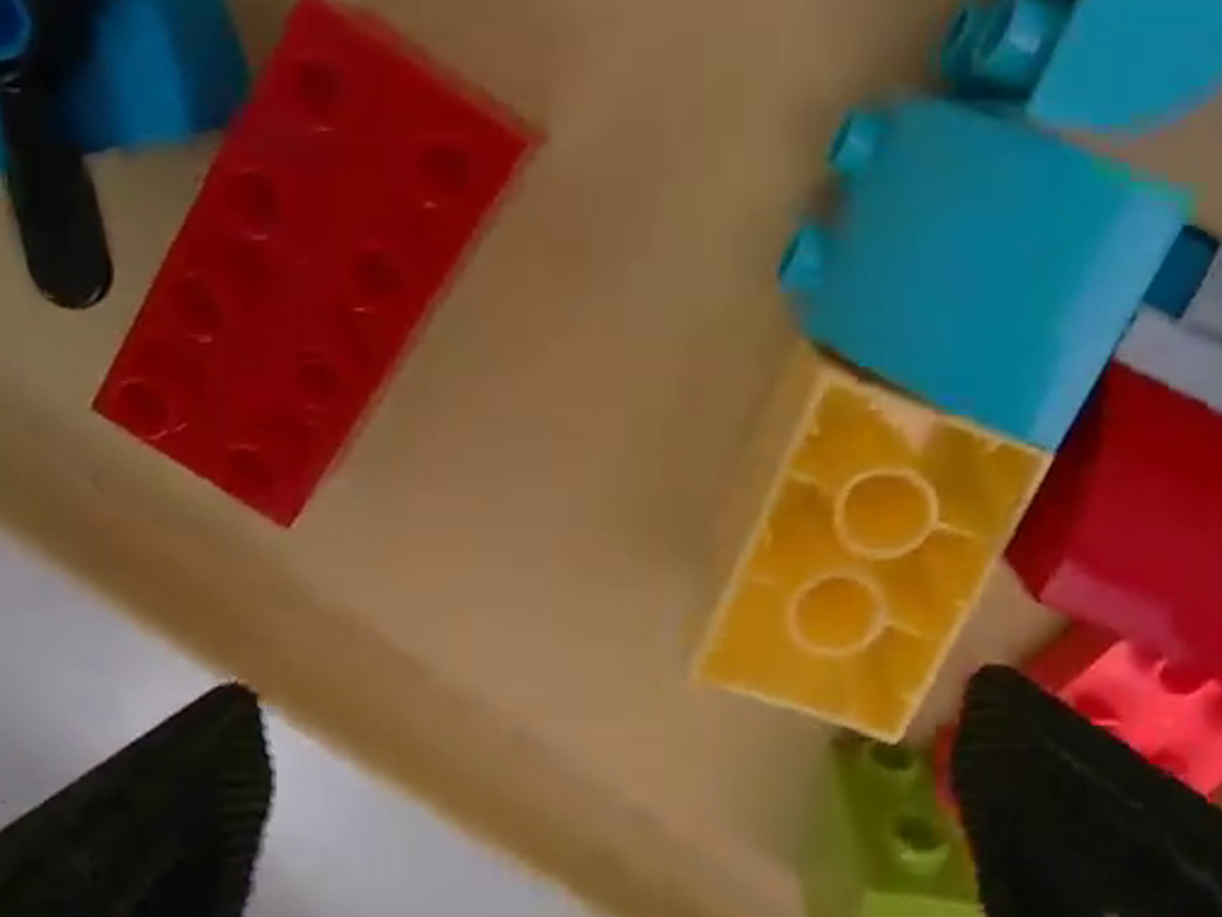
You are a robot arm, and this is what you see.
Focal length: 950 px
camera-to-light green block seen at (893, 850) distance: 6 inches
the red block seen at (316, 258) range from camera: 5 inches
